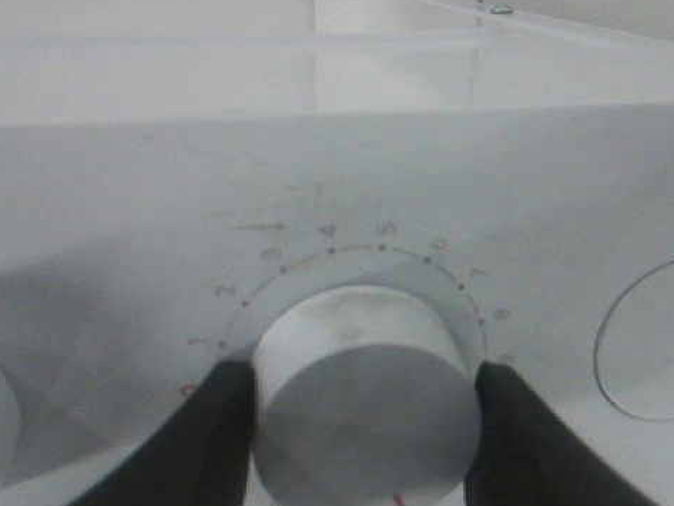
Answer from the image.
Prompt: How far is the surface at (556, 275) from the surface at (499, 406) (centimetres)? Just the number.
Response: 2.8

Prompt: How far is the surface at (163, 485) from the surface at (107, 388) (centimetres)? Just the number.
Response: 4.2

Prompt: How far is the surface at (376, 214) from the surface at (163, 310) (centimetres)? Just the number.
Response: 3.7

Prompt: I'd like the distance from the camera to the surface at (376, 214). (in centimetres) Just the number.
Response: 11.3

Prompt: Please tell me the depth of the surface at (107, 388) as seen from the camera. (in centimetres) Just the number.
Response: 11.9

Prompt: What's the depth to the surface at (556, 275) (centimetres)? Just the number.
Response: 12.2

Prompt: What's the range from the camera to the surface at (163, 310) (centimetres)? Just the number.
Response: 11.5

